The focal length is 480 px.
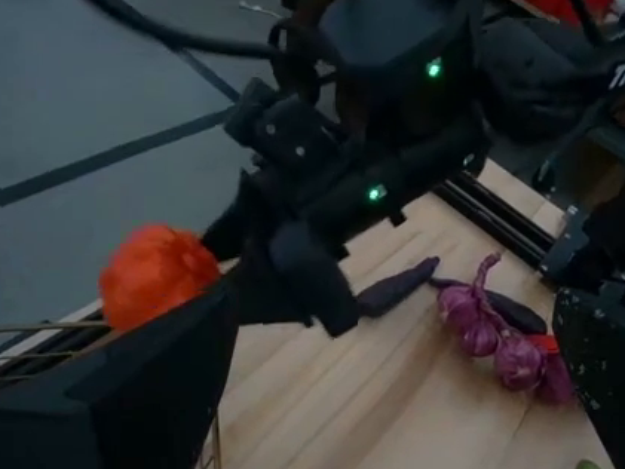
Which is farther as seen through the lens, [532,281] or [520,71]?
[532,281]

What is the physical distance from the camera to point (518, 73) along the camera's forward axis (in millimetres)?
257

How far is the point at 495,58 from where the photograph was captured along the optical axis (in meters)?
0.251

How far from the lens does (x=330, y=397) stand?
518mm

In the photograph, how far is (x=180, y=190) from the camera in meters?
1.869

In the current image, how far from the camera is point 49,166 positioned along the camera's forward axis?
181.2 centimetres

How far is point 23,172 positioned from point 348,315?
186.0 centimetres

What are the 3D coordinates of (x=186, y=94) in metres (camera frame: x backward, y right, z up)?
(-2.277, -0.577, 0.648)

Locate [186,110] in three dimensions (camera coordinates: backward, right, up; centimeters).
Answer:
(-219.4, -55.5, 55.2)

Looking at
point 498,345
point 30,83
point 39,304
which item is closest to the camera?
point 498,345

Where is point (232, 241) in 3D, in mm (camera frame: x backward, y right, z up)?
(-332, -53, -4)

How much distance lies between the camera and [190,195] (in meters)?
1.869

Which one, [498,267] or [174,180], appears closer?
[498,267]

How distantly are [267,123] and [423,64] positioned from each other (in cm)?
8.2

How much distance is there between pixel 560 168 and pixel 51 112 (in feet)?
7.743

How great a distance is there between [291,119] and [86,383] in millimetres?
194

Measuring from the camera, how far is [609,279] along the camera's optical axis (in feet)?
2.185

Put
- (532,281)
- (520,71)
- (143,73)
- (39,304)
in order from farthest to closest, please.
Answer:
(143,73) > (39,304) > (532,281) > (520,71)

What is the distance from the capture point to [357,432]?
49.8 centimetres

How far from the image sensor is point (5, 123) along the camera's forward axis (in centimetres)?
190.0

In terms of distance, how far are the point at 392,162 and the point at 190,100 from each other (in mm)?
2153

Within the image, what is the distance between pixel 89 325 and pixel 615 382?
462 mm

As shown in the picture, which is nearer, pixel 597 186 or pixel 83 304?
pixel 83 304
